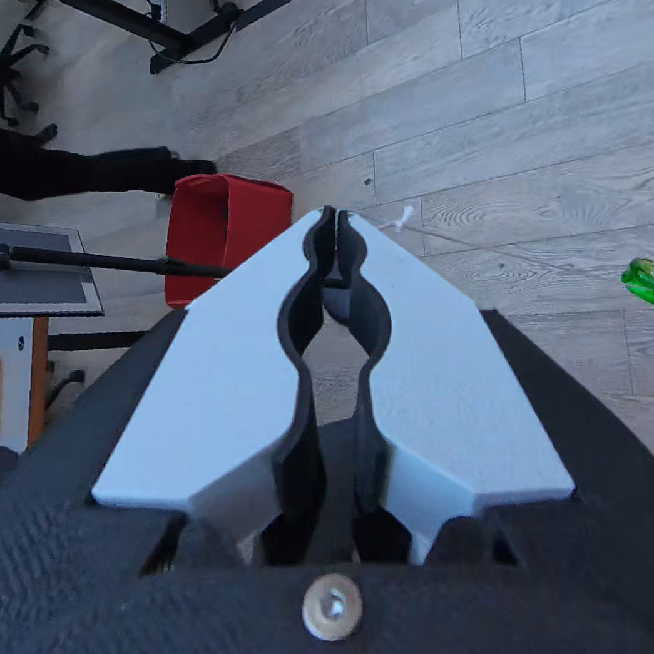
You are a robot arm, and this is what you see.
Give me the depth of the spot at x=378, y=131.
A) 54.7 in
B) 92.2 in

A

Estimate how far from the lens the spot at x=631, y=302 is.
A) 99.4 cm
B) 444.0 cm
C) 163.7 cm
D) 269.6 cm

A

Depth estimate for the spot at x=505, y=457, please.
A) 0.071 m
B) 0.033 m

A

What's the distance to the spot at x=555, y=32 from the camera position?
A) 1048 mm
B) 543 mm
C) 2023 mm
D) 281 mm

A

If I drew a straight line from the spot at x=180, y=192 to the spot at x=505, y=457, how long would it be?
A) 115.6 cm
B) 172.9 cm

B

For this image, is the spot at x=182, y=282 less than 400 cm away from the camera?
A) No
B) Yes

B

